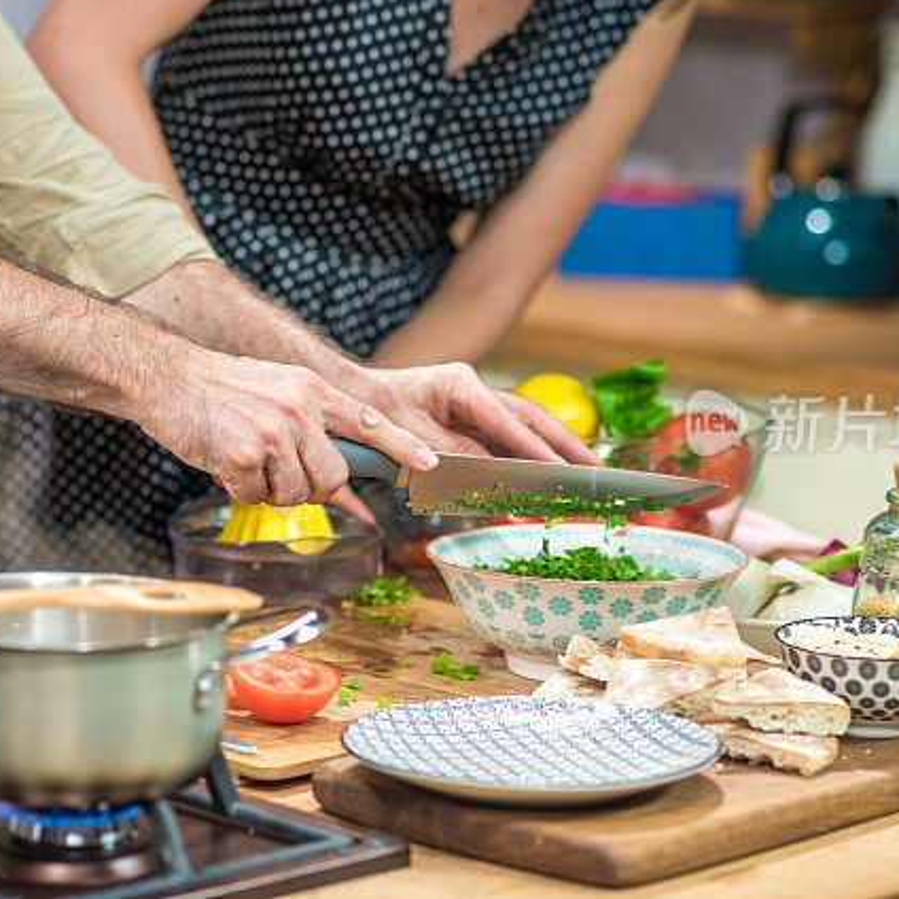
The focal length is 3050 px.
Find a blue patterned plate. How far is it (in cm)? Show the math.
Position in the image: (531, 747)
Edge pixels: (344, 743), (717, 751)
Apparent size = √((717 - 344)² + (751 - 743)²) = 373 px
Physical size ≈ 20.1 cm
Distance from the camera = focal length × physical size / apparent size = 3050 × 20.1 / 373 = 164.4 cm
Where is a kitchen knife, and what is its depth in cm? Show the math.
Position in the image: (522, 482)
Edge pixels: (348, 469), (721, 490)
Apparent size = √((721 - 348)² + (490 - 469)²) = 374 px
Physical size ≈ 24.2 cm
Distance from the camera = focal length × physical size / apparent size = 3050 × 24.2 / 374 = 197.4 cm
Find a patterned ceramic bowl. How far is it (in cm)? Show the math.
Position in the image: (575, 605)
Edge pixels: (452, 592), (745, 562)
Apparent size = √((745 - 452)² + (592 - 562)²) = 295 px
Physical size ≈ 18.5 cm
Distance from the camera = focal length × physical size / apparent size = 3050 × 18.5 / 295 = 191.3 cm
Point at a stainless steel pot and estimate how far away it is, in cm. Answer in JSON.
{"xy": [68, 694], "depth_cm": 145.2}
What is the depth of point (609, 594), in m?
1.893
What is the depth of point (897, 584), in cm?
186.2
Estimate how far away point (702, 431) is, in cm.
222.3
